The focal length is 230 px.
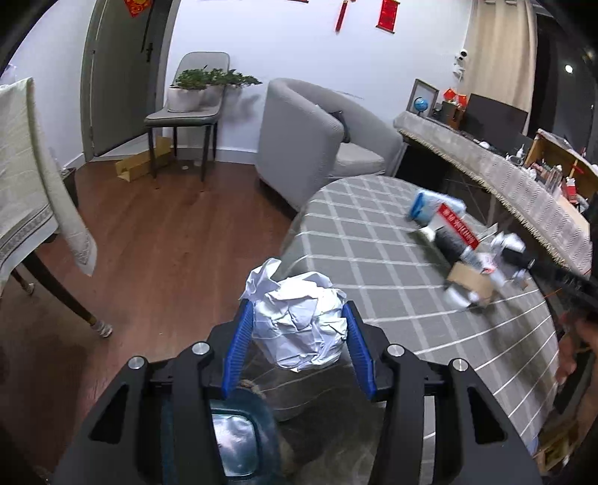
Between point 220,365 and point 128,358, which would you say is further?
point 128,358

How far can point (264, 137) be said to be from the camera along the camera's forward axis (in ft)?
3.58

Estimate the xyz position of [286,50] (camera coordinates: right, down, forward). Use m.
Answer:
(-0.070, -1.282, 1.084)

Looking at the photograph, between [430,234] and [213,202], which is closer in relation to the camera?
[430,234]

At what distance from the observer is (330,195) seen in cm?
29.4

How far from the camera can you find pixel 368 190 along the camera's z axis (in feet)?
1.11

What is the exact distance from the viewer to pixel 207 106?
45.02 inches

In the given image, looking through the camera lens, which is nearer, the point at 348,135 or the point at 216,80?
the point at 216,80

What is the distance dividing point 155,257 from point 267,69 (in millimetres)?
1319

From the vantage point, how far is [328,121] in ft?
2.53

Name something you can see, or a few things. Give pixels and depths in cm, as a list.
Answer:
- table (374,261): 21.1 cm
- crumpled paper ball (299,325): 9.7 cm

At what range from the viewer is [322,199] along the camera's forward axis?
28.3cm

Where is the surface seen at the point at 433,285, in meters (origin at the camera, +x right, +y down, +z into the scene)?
(0.140, 0.040, 0.204)

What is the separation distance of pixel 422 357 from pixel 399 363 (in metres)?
0.10

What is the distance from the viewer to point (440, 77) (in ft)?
3.85

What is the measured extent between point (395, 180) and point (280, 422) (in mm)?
480

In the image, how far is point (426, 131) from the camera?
117.7 cm

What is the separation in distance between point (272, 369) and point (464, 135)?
1.49m
